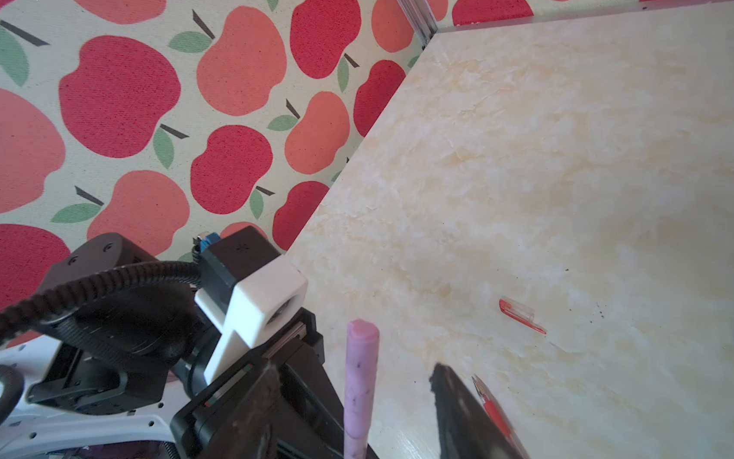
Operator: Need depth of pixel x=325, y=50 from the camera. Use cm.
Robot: 60.6 cm
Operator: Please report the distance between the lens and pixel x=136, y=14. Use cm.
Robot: 42.3 cm
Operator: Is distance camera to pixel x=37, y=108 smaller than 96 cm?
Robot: yes
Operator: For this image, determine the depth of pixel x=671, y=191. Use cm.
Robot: 29.5 cm
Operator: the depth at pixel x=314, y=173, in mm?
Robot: 701 mm
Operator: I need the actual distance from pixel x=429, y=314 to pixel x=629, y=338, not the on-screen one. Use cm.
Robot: 19.6 cm
